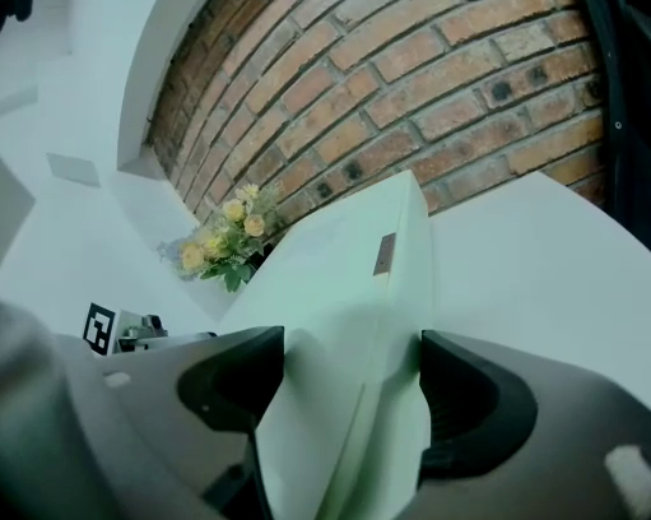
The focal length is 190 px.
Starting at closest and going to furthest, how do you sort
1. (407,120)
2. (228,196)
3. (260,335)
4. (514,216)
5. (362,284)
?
(260,335)
(362,284)
(514,216)
(407,120)
(228,196)

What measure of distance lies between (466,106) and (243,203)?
41.1 centimetres

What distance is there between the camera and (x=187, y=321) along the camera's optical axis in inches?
22.84

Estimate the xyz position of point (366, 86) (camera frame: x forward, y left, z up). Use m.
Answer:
(0.232, -0.058, 0.276)

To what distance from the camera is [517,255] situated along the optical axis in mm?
168

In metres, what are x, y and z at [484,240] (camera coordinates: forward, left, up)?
(0.215, -0.220, 0.023)

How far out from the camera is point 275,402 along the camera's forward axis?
0.275 ft

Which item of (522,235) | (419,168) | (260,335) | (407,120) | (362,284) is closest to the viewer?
(260,335)

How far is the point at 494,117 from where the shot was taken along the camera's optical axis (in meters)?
0.179

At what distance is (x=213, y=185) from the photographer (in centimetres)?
50.3

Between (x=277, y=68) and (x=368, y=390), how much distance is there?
17.96 inches

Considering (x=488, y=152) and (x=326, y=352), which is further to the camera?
(x=488, y=152)

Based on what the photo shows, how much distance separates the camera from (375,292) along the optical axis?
9.3 centimetres

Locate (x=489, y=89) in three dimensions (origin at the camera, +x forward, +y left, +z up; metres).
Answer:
(0.157, -0.237, 0.248)

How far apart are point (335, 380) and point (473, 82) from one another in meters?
0.381

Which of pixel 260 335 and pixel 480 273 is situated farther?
pixel 480 273

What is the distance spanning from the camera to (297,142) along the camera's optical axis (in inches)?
13.30

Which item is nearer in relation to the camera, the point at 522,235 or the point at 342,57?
the point at 522,235

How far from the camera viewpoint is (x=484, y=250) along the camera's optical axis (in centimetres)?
20.7

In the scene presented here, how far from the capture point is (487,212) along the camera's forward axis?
235 millimetres

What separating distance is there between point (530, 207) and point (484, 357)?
296 mm

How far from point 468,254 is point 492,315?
97 millimetres

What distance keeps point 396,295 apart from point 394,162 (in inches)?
11.42
